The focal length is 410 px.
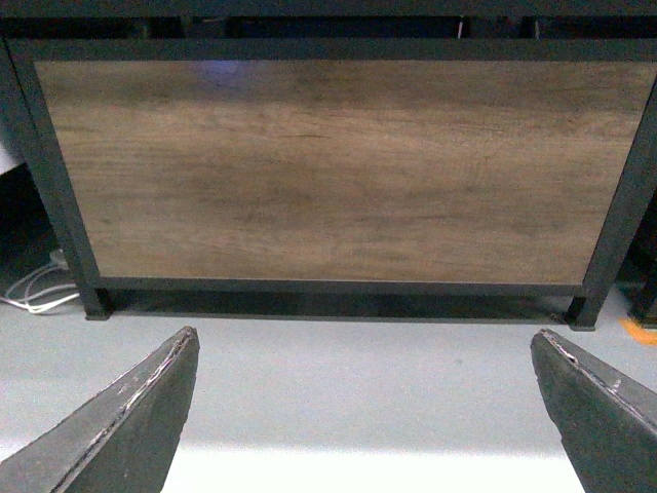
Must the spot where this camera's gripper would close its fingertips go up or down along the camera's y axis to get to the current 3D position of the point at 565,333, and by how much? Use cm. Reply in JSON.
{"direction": "down", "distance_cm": 14.4}

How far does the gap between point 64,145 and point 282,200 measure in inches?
14.20

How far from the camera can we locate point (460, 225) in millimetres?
706

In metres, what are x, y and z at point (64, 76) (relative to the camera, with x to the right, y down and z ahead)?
(-0.390, -0.258, 0.596)

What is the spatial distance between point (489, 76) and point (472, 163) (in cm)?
12.9

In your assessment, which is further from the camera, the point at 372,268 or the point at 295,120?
the point at 372,268

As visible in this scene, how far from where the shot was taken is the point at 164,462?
8.4 cm

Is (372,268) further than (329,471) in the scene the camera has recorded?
Yes

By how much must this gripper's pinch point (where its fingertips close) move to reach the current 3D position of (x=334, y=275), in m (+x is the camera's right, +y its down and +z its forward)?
(0.002, 0.023, 0.673)

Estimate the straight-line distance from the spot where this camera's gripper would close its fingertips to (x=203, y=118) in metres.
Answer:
0.599

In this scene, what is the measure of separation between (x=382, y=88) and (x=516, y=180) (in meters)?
0.267

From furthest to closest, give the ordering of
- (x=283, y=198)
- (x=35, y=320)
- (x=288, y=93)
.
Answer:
1. (x=35, y=320)
2. (x=283, y=198)
3. (x=288, y=93)

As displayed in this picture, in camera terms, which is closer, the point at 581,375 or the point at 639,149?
the point at 581,375

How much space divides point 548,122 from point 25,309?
3.592ft

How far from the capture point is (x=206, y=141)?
638 millimetres

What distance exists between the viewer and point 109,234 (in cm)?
74.1

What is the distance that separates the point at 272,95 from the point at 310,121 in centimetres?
6.7

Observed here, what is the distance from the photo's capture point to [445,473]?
59.5 cm

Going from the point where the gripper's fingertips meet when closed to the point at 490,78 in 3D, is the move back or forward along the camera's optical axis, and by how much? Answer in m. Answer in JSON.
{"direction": "forward", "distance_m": 0.479}

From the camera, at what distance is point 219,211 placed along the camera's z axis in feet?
2.311

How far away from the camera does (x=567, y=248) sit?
0.727 m

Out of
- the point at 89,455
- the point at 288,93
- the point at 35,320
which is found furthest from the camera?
the point at 35,320

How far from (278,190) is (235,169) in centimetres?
7.7

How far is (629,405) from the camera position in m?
0.072

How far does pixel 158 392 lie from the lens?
0.080 meters

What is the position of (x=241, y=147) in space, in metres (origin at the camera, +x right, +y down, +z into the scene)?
(-0.137, -0.164, 0.641)

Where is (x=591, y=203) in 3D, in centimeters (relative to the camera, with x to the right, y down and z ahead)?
(44.2, -8.0, 68.1)
